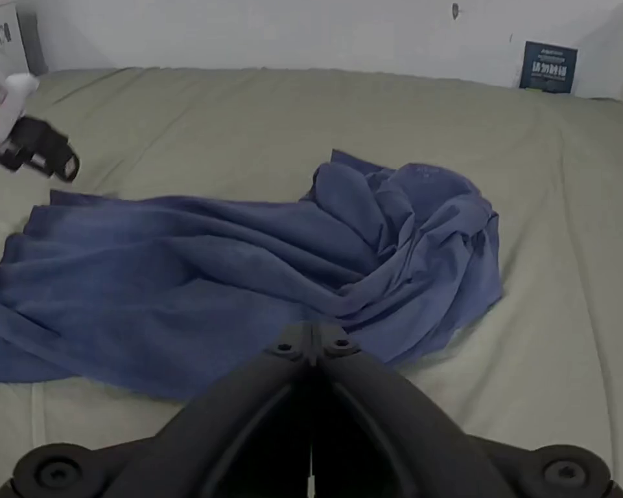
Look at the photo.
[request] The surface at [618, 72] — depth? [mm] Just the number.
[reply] 775
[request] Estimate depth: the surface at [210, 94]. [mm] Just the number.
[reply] 761
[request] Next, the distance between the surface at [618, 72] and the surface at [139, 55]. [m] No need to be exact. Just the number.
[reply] 1.62
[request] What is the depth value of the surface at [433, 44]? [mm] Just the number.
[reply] 884
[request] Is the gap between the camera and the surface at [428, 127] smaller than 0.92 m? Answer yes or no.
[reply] Yes
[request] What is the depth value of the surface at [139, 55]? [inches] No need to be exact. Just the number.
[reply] 43
